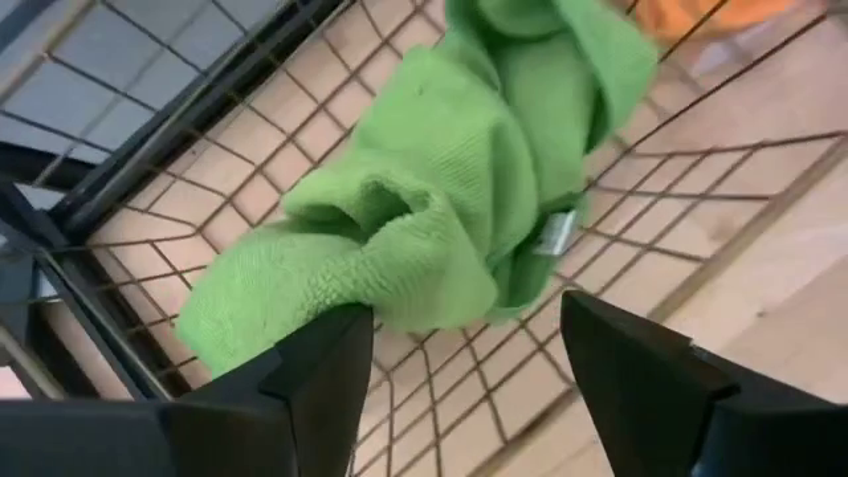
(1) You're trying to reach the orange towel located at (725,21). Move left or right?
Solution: right
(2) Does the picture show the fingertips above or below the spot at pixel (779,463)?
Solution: above
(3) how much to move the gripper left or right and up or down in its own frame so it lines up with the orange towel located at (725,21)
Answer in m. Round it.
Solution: right 0.15, then up 0.09
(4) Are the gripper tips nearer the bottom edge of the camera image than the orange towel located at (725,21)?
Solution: yes
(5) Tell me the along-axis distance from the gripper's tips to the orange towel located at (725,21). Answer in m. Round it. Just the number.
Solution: 0.17
